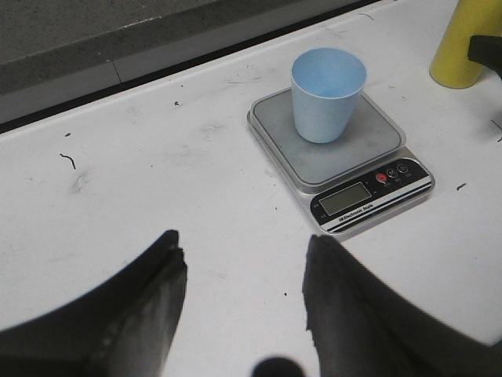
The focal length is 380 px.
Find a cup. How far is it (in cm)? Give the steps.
Location: (328, 76)
Opposite edges: (328, 48), (328, 141)
Size in pixels = 141 − 48 = 93 px
Real size ≈ 9.9 cm
Distance from the camera = focal length × real size ÷ size in pixels = 380 × 9.9 ÷ 93 = 40.5 cm
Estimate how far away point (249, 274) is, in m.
0.391
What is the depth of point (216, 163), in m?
0.475
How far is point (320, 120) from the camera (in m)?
0.397
